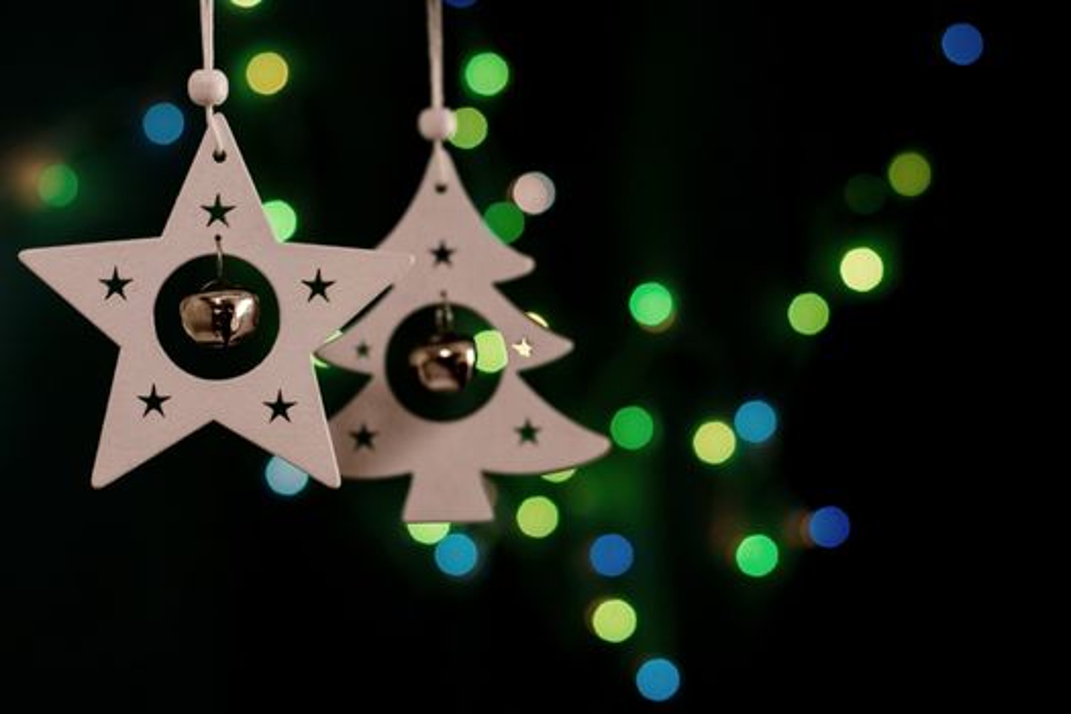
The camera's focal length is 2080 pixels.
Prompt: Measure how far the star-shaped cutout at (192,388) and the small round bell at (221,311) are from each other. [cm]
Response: The distance is about 1.8 cm.

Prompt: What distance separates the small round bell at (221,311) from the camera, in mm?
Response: Somewhere near 391 mm.

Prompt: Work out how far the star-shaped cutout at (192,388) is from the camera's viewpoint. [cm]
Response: I'd estimate 40.0 cm.

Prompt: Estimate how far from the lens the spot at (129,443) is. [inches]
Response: The camera is 15.7 in from the spot at (129,443).

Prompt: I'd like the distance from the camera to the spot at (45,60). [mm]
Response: It's 528 mm away.

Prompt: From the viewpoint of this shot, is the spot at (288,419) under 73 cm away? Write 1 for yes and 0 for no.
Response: 1

